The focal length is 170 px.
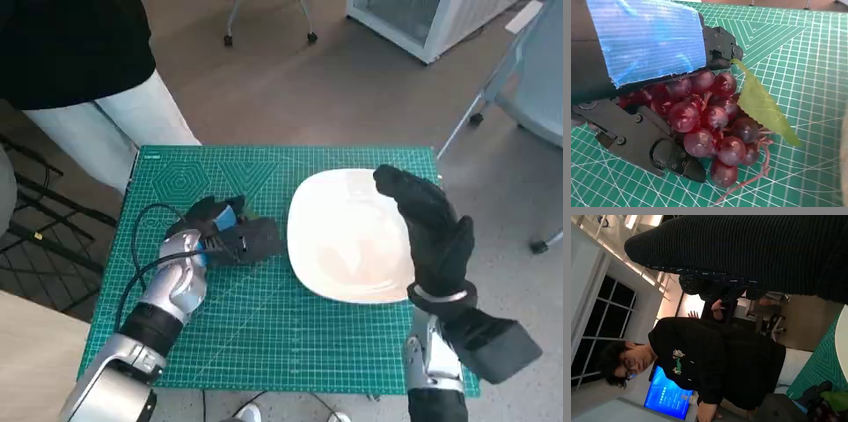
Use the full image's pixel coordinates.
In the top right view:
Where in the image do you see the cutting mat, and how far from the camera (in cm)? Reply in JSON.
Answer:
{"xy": [813, 52], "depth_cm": 19.0}

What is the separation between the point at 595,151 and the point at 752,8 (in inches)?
10.93

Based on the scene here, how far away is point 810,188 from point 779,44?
158 millimetres

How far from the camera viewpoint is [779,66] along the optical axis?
18.5 centimetres

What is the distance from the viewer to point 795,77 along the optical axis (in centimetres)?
17.3

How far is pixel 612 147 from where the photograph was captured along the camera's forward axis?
0.072 m

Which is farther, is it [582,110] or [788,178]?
[788,178]

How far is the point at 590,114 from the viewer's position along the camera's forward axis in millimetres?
65

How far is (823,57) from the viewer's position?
0.184 meters

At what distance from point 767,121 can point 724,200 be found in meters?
0.064

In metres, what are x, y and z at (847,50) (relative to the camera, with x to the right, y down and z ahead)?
(0.152, -0.060, 0.186)

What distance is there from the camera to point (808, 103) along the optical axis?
15.4 centimetres

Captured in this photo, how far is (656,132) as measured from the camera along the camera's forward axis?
0.288 feet

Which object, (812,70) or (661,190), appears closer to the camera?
(661,190)

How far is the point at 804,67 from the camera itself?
179mm

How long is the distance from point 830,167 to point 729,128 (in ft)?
0.258

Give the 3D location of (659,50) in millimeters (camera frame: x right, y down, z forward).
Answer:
(-19, -20, 63)

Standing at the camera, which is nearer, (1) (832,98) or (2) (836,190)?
(2) (836,190)
